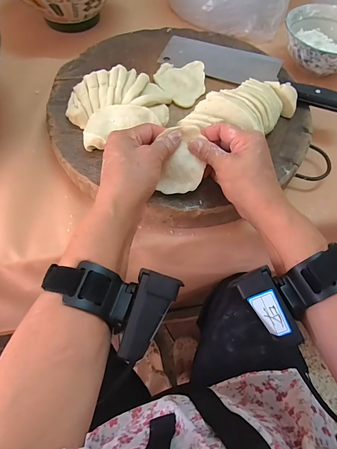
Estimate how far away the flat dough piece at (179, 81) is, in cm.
41.1
